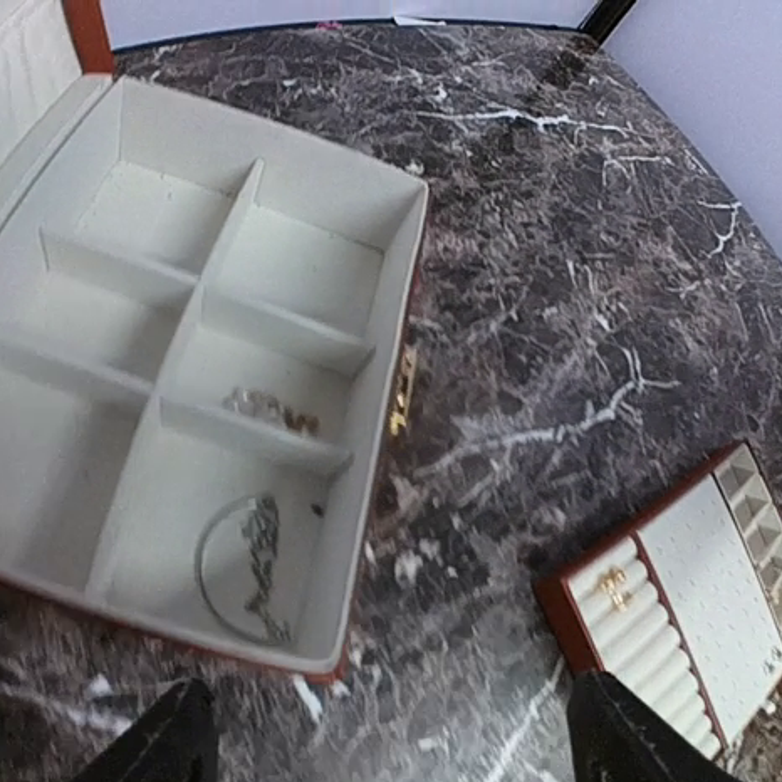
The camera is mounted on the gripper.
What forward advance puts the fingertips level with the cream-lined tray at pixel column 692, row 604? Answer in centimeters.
14.9 cm.

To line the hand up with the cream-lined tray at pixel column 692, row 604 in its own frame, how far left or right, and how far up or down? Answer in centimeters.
17.2 cm to the right / 12.9 cm down.

